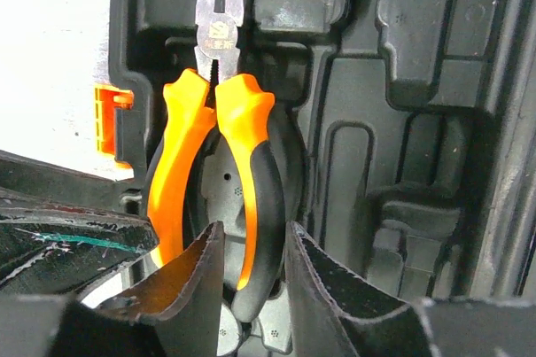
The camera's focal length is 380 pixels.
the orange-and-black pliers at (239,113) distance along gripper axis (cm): 2.2
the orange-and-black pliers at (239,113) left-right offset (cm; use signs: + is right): -0.5
